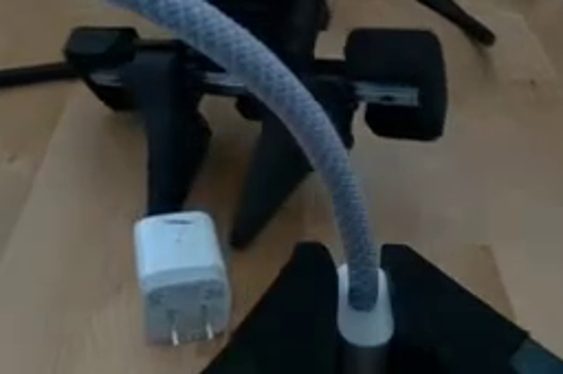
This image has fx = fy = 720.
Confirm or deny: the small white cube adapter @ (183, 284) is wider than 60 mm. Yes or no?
No.
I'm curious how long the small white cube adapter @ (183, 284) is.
It comes to about 48 mm.
